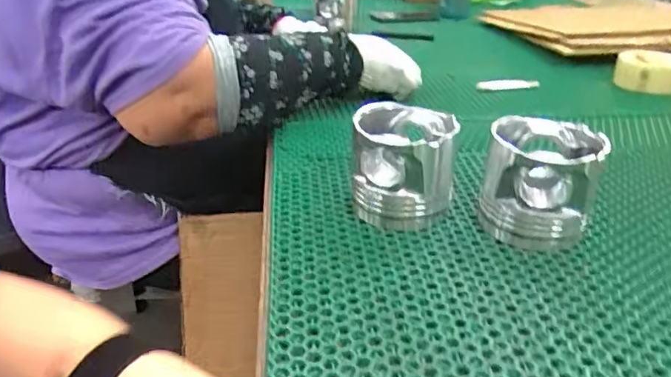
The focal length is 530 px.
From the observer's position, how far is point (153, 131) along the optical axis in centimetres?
62.8

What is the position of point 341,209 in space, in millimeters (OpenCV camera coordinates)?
(6, 20, 510)

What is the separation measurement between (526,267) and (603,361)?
10.1 centimetres

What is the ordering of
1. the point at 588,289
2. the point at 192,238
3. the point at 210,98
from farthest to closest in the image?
1. the point at 192,238
2. the point at 210,98
3. the point at 588,289

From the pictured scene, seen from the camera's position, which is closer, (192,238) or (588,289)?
(588,289)

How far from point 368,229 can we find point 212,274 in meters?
0.400

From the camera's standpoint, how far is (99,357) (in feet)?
0.822

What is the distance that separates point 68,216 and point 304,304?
1.770 ft

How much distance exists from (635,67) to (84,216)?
34.09 inches

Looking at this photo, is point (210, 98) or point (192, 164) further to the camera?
point (192, 164)

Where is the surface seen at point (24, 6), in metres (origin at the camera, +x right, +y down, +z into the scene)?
(-0.347, -0.203, 0.588)

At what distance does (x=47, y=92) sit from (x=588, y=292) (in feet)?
2.034

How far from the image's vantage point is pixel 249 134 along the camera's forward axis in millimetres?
751

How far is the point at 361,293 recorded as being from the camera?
0.401 m

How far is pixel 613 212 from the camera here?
1.631 feet

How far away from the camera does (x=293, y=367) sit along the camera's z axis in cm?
33.7

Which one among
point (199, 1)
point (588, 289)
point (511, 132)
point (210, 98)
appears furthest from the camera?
point (199, 1)

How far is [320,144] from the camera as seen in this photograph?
0.617 metres

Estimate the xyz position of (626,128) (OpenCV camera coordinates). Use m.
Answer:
(0.382, -0.079, 0.687)

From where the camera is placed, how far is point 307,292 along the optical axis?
400 millimetres

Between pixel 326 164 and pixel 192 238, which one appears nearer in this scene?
pixel 326 164

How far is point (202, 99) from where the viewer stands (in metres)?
0.568

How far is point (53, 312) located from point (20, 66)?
18.50 inches
